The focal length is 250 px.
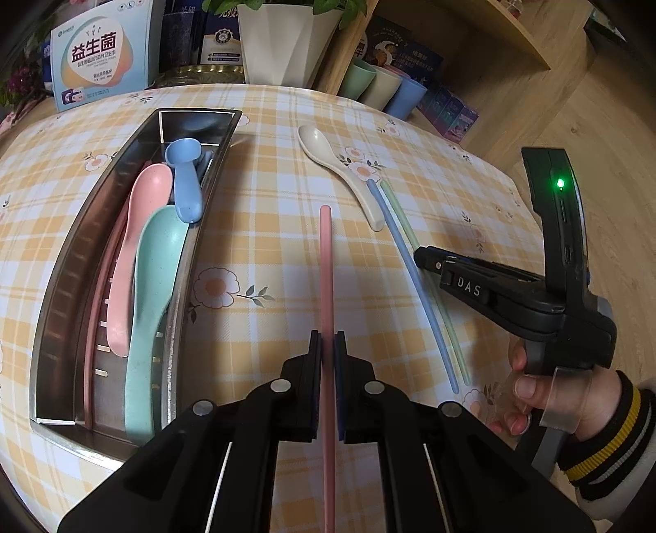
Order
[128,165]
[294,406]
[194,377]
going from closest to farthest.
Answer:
[294,406]
[194,377]
[128,165]

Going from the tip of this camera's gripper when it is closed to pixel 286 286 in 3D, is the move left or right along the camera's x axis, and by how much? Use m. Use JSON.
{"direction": "left", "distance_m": 0.027}

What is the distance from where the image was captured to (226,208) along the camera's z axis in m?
0.188

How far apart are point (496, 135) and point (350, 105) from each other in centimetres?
39.1

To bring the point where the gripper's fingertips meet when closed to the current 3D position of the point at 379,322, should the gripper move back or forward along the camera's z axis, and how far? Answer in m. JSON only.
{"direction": "forward", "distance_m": 0.050}

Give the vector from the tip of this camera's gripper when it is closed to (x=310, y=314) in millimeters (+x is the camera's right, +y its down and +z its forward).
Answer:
(-11, -7, 36)

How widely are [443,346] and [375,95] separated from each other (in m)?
0.467

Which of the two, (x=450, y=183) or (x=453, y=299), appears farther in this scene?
(x=450, y=183)

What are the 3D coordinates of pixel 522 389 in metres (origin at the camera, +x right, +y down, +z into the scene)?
(0.124, 0.074, 0.112)

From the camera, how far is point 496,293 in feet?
0.343

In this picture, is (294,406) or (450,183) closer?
(294,406)

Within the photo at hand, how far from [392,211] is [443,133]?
19.02 inches

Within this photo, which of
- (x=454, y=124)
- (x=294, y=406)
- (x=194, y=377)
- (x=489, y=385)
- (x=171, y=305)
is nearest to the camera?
(x=294, y=406)

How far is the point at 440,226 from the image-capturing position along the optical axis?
0.271 m

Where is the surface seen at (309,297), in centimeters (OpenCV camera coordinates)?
(-1.1, 1.7, 17.3)

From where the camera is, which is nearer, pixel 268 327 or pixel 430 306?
pixel 268 327

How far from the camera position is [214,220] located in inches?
7.02

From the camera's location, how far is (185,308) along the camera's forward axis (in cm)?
12.0

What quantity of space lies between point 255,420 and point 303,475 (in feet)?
0.301

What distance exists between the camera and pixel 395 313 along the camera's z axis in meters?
0.189

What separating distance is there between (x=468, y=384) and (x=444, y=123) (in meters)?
0.639

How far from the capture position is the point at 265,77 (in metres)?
0.319

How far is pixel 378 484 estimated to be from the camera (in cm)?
11.8

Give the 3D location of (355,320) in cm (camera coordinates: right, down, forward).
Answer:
(2.1, 3.3, 17.5)

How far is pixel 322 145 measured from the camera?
25.1 centimetres

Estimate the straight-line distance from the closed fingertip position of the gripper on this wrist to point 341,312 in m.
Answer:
0.046

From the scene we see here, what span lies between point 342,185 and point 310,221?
0.067 m
